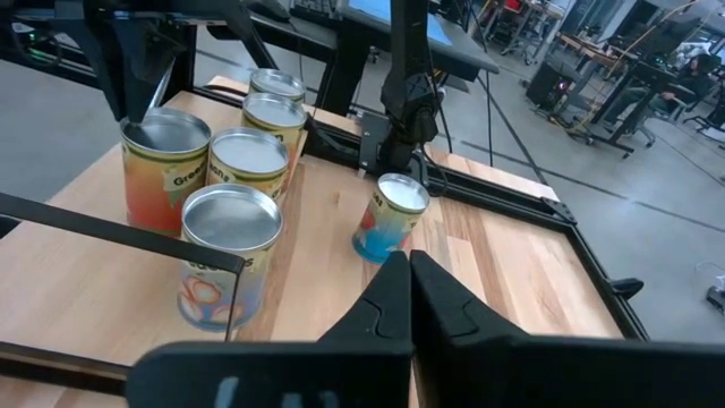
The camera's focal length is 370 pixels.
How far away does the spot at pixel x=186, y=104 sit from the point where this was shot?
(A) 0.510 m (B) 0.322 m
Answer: A
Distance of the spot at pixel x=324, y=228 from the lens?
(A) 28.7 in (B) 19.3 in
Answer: B
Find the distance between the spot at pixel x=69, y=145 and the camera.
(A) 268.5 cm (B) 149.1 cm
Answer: B
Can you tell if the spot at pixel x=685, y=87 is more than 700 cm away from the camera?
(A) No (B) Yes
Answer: A
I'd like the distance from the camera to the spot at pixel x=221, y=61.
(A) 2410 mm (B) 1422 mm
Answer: A
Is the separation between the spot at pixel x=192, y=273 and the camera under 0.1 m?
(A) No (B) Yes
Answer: A
